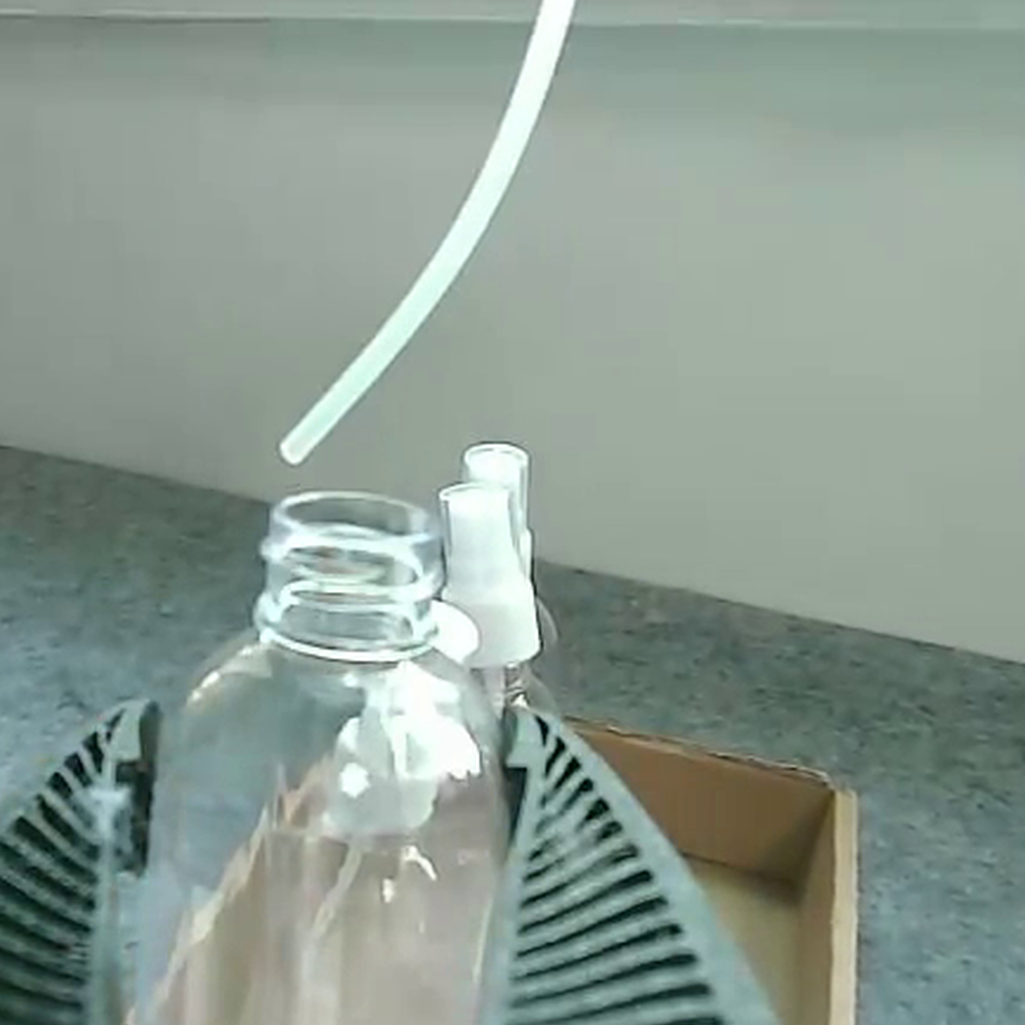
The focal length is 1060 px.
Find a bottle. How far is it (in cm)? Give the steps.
Pixel: (329, 823)
Endpoints: (155, 789), (506, 805)
Size in pixels = √((506 - 155)² + (805 - 789)²) = 351 px
Real size ≈ 3.7 cm
Depth = focal length · real size / size in pixels = 1060 · 3.7 / 351 = 11.2 cm
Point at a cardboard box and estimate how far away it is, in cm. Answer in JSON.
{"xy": [766, 832], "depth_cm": 32.8}
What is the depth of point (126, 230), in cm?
55.9
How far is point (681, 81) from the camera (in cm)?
41.2
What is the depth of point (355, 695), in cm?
11.1
